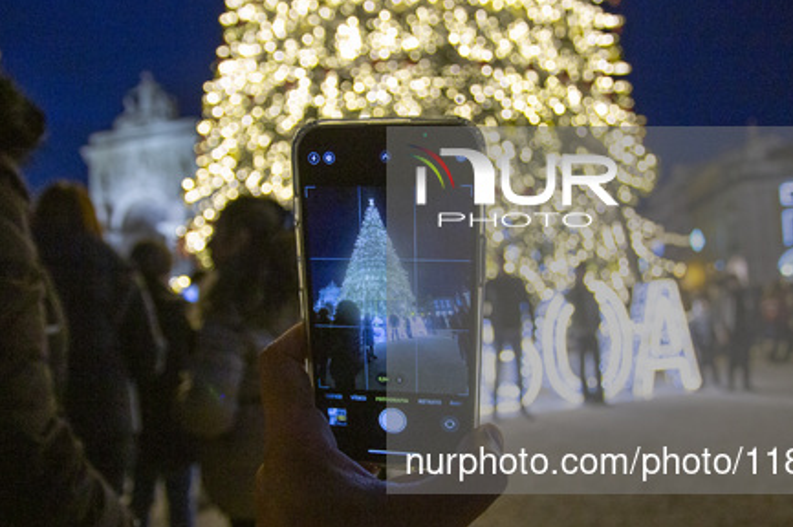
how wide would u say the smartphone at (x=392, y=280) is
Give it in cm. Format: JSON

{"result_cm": 8.0}

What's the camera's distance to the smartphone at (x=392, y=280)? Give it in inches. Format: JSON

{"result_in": 13.2}

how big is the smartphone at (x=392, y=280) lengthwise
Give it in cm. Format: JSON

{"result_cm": 15.0}

